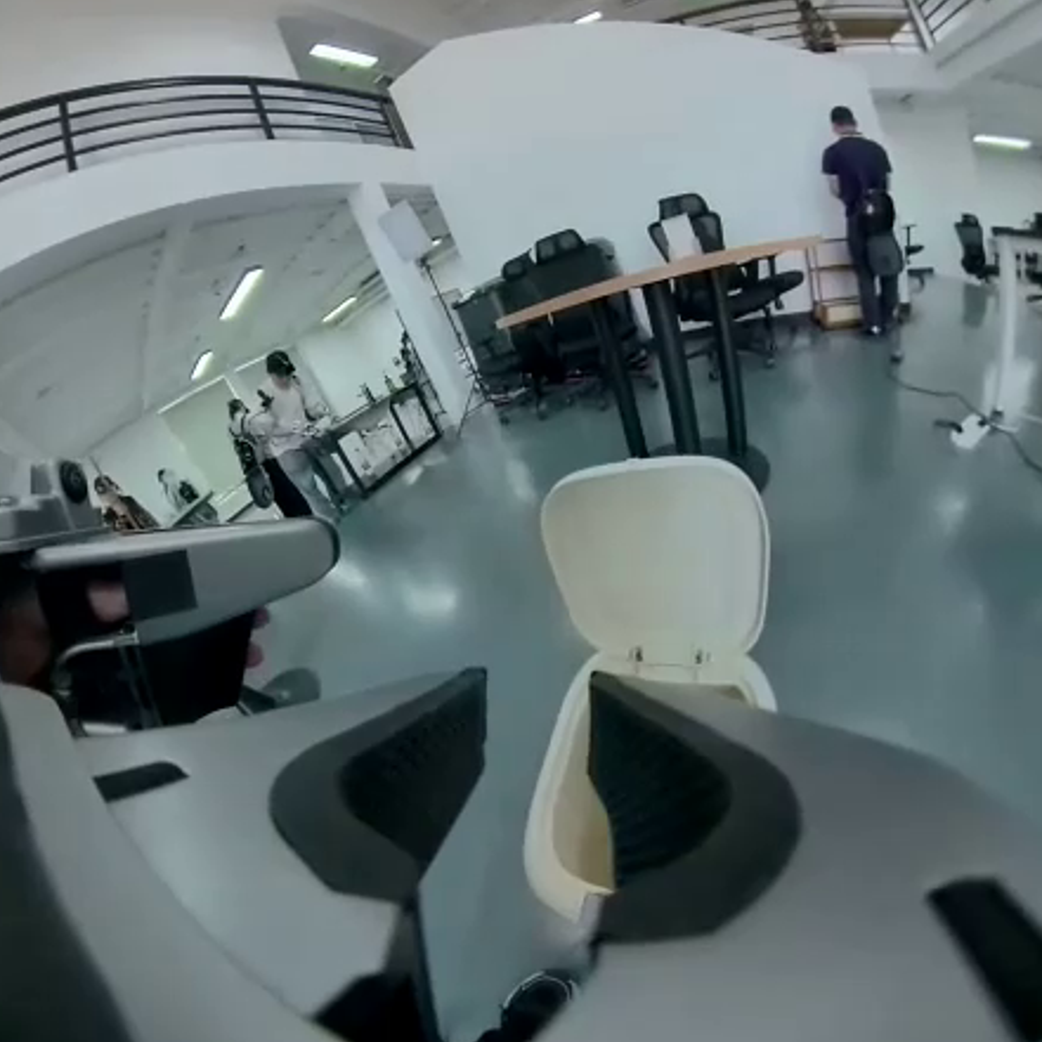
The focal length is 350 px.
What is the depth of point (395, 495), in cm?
230.5
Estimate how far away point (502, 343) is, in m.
2.608
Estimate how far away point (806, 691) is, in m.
0.552
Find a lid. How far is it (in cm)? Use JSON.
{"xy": [655, 546], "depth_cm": 28.6}
